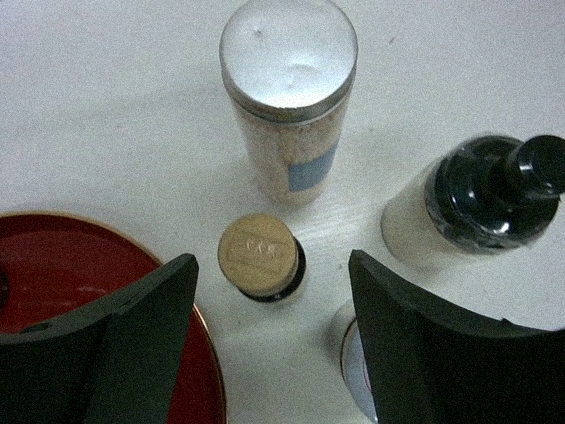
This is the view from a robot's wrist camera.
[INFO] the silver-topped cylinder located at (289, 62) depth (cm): 14
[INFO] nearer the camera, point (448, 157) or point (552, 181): point (552, 181)
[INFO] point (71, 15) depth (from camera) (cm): 33
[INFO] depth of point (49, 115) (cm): 30
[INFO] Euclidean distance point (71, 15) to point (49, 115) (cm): 10
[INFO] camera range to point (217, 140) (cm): 29
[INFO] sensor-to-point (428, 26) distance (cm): 31
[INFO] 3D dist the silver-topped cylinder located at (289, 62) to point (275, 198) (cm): 14
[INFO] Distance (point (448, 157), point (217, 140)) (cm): 19
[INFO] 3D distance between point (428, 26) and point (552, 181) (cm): 24
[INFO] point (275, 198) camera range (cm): 27
